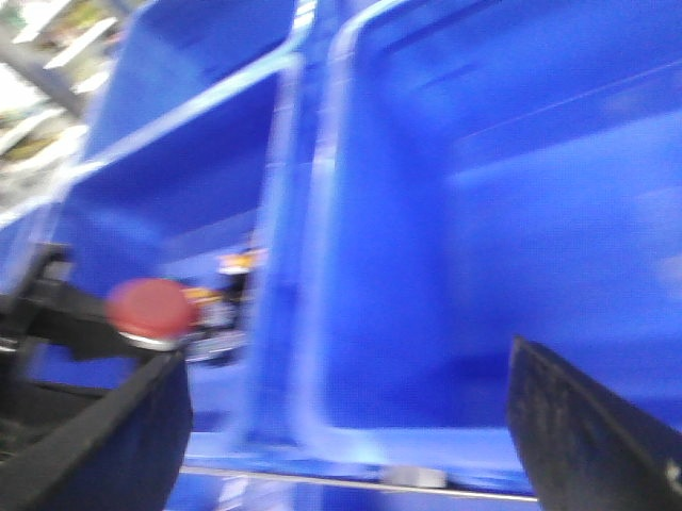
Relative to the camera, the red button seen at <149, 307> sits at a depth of 0.252 meters.
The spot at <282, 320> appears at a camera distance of 0.354 meters.
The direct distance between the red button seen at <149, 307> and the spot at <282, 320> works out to 0.117 meters.
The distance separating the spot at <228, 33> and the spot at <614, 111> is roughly 0.619 meters.
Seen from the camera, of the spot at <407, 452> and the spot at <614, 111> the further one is the spot at <614, 111>.
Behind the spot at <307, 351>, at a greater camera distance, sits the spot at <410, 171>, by 0.129 meters.
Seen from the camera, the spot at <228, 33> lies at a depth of 0.838 meters.
